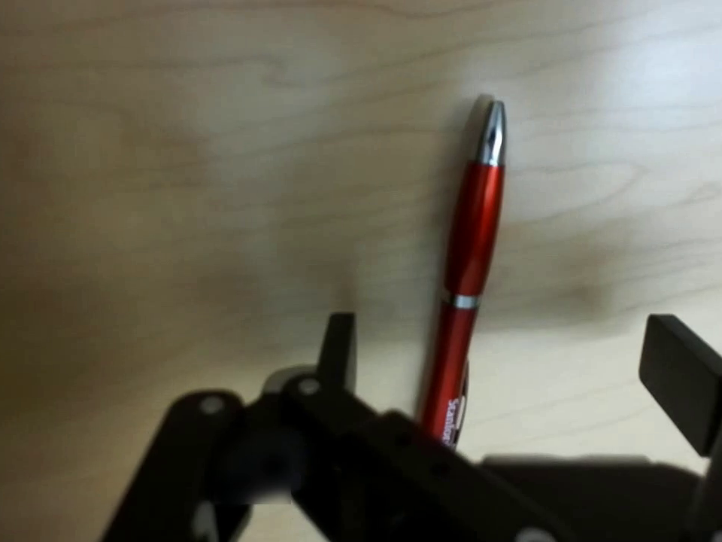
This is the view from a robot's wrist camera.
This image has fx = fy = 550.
Operator: How far is the surface at (x=218, y=132) from where the picture was taken (m)? A rough figure will do.
Robot: Approximately 0.15 meters.
Operator: Find which of the surface at (x=432, y=81) and the surface at (x=125, y=281) lies farther from the camera.
Robot: The surface at (x=125, y=281).
Operator: From this vantage point, how far off is the pen at (x=473, y=225) (m)? A rough figure will do.
Robot: Approximately 0.15 meters.
